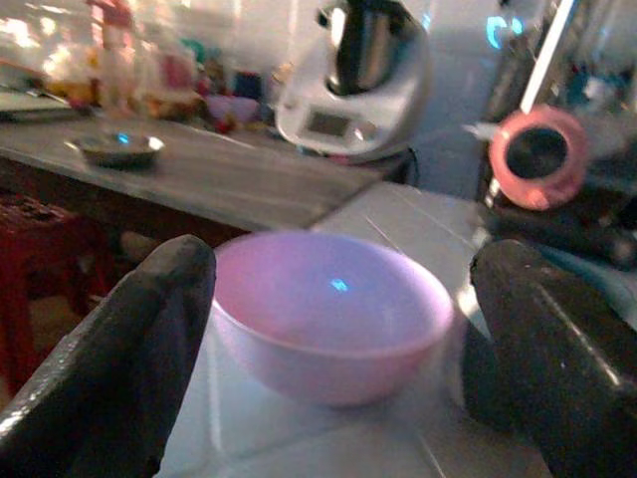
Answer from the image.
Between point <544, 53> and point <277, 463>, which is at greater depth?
point <544, 53>

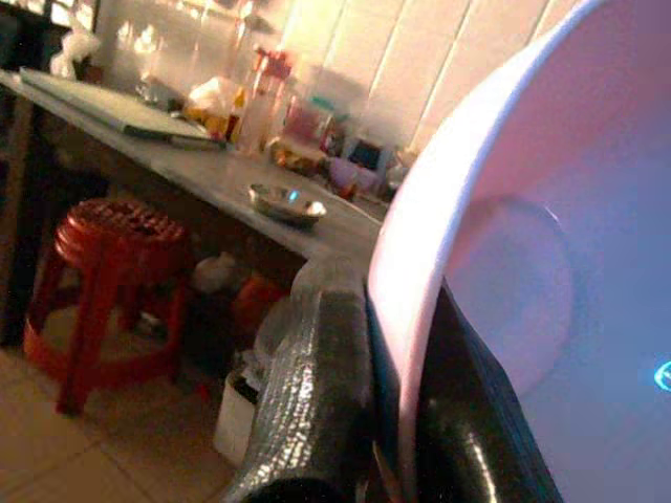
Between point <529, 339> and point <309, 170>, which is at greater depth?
point <309, 170>

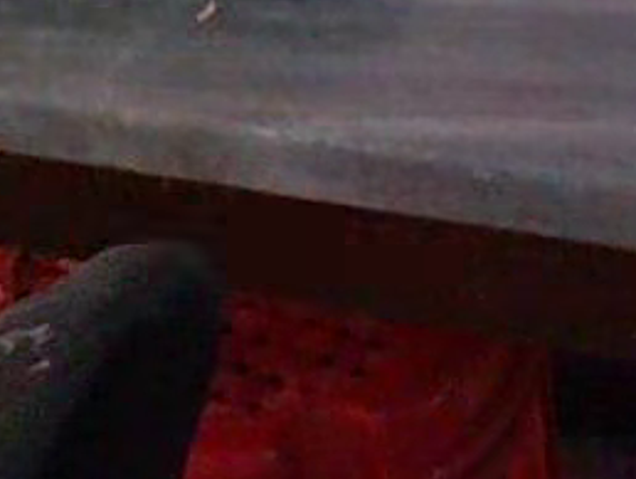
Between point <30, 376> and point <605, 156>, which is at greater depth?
point <605, 156>

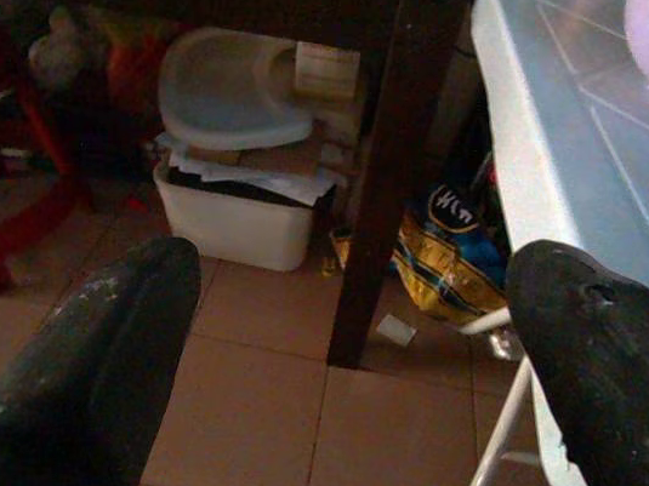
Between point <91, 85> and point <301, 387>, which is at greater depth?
point <91, 85>

